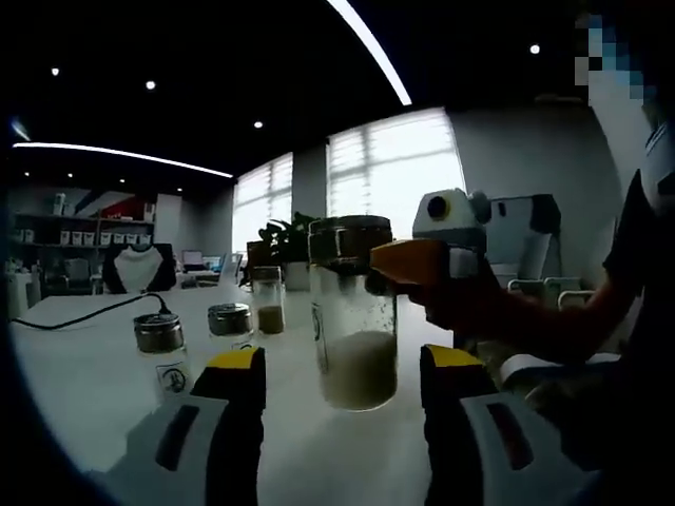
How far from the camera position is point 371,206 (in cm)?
256.6

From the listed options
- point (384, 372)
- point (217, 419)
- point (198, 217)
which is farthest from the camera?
point (198, 217)

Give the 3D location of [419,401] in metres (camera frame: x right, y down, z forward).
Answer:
(0.066, 0.133, 0.157)

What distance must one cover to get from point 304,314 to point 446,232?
0.414m

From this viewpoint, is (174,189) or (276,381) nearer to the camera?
(276,381)

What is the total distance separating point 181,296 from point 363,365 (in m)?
0.901

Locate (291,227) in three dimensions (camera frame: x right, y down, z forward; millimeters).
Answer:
(-248, -116, 1015)

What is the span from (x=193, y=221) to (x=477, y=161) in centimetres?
557.9

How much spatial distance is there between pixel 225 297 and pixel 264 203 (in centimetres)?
312.4

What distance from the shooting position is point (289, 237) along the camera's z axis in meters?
1.008

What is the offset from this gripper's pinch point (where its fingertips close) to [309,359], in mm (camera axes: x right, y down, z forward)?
(-44, 92, 141)

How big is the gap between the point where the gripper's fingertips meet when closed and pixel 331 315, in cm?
1.9

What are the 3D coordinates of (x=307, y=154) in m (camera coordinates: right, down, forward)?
(-0.558, -1.459, 3.069)

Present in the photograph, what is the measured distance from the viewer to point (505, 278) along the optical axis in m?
1.572

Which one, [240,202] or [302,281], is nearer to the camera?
[302,281]

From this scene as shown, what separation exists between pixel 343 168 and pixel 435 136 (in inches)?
49.29

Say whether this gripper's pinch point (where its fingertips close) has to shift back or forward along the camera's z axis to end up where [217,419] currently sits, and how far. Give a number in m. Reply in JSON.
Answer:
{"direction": "back", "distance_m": 0.076}

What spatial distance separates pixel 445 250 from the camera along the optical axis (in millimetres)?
127

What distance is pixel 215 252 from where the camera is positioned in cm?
424.8

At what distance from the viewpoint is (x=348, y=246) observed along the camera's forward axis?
115mm

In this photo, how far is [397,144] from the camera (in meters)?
2.401

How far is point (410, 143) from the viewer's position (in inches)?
91.09

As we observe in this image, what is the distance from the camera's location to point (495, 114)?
1697 mm

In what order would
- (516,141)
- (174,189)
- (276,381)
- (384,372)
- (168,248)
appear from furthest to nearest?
(174,189) → (516,141) → (168,248) → (276,381) → (384,372)

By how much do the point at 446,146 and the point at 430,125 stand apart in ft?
1.097

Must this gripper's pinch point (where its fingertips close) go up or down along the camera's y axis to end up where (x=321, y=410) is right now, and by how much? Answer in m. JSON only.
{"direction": "down", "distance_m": 0.086}
